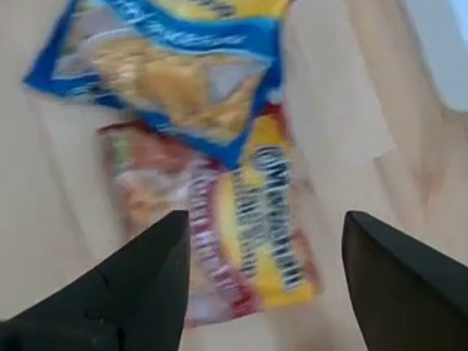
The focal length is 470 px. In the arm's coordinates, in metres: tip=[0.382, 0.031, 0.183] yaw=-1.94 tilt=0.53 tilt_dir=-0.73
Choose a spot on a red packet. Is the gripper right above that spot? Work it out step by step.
Red packet: at (234, 229)
Spot straight below the gripper: (182, 221)
Offset right in the image ≈ 0.025 m
Offset up in the image ≈ -0.003 m
Image right, in the arm's axes = (cos(yaw), sin(yaw)) = (cos(-1.94), sin(-1.94)) = (-0.361, -0.933)
Image up, in the arm's axes = (-sin(yaw), cos(yaw)) = (0.933, -0.361)
Move = offset right × image right + offset up × image up = 0.025 × (-0.361, -0.933) + (-0.003) × (0.933, -0.361) = (-0.012, -0.022) m
New position = tip + move = (0.382, 0.031) + (-0.012, -0.022) = (0.370, 0.009) m
Distance to move = √((-0.012)² + (-0.022)²) = 0.025 m
Lined up (within 0.02 m)? 0.025 ≥ 0.02, so no
